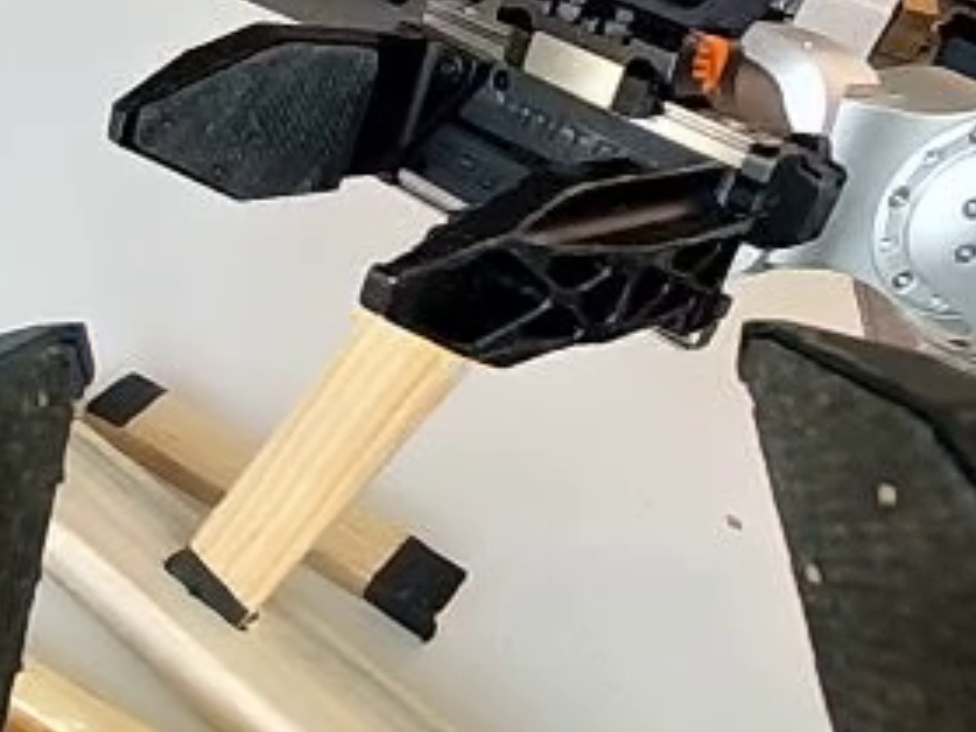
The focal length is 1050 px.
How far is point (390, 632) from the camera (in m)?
0.316
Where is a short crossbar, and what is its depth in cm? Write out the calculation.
Location: (316, 464)
Endpoints: (274, 430), (357, 499)
Size in pixels = sqrt((357 - 274)^2 + (499 - 430)^2) = 108 px
Real size: about 2.6 cm
Distance from the camera = focal length * real size / size in pixels = 1050 * 2.6 / 108 = 25.3 cm
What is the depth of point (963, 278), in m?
0.251
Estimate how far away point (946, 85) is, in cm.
26.2
